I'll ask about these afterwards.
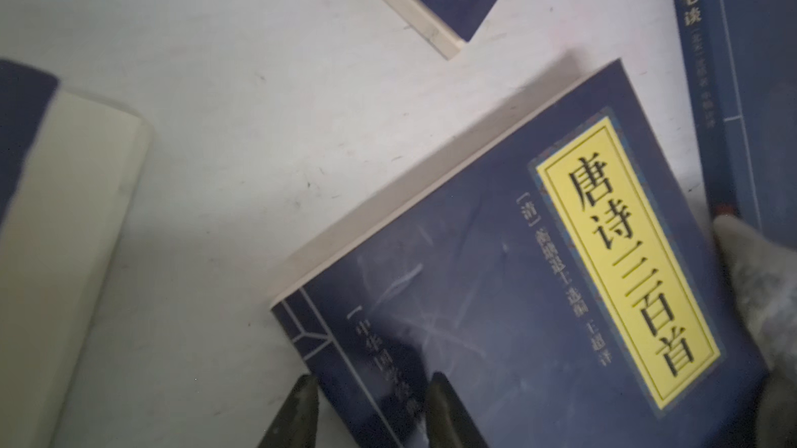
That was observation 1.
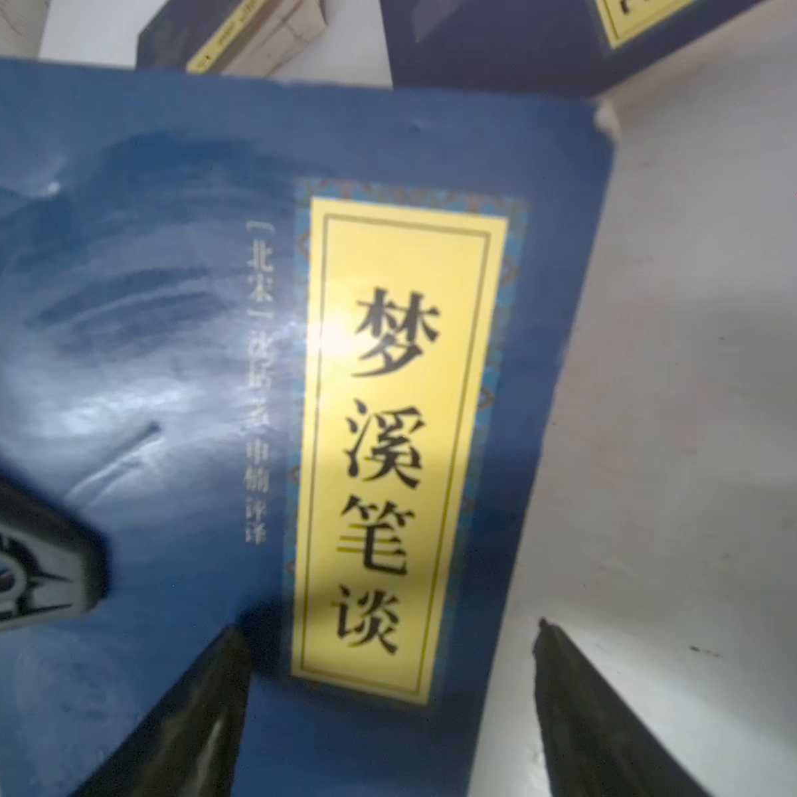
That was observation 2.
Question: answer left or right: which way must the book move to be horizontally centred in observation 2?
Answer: right

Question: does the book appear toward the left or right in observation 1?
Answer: right

